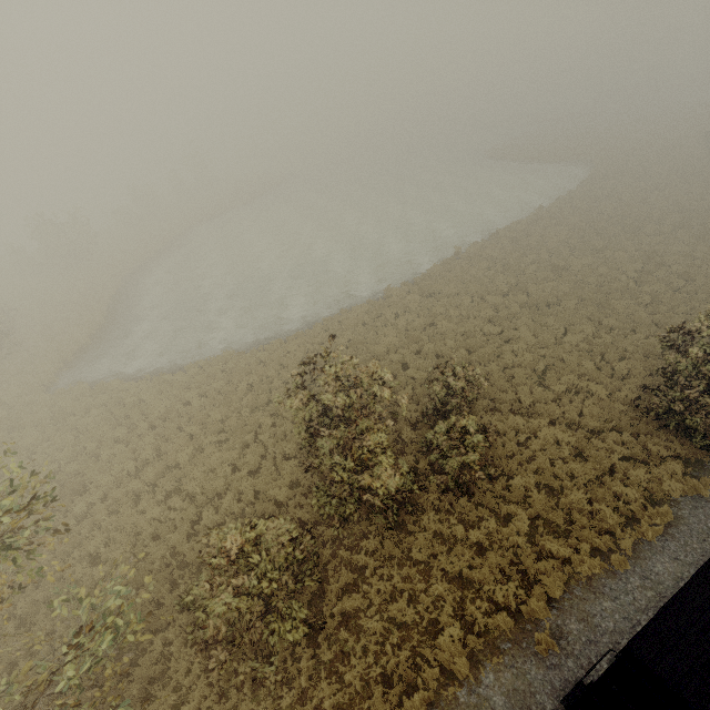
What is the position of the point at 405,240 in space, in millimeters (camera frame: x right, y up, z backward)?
(4494, 10224, -31609)

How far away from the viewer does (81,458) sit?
15.2 m

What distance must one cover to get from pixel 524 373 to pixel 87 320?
29.8 meters

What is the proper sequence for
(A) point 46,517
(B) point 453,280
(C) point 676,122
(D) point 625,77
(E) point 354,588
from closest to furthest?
1. (A) point 46,517
2. (E) point 354,588
3. (B) point 453,280
4. (C) point 676,122
5. (D) point 625,77

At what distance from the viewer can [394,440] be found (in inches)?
544

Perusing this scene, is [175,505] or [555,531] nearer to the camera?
[555,531]

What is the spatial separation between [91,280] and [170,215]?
21540 mm

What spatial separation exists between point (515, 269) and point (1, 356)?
113 ft

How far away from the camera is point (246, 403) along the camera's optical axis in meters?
16.2

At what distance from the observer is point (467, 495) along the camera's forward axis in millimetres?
11609

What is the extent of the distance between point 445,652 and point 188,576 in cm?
767

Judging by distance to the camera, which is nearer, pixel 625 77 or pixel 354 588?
pixel 354 588

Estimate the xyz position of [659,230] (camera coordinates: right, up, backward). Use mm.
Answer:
(20628, 8454, -24047)

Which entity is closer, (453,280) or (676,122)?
(453,280)

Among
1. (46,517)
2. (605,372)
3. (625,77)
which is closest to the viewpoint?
(46,517)

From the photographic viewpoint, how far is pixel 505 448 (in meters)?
12.2

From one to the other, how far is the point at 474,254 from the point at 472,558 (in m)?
20.9

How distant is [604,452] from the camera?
11.3 metres

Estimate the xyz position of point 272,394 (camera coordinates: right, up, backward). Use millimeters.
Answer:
(-3776, -1799, -16219)

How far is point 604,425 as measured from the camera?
41.3ft

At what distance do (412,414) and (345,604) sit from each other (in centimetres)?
674
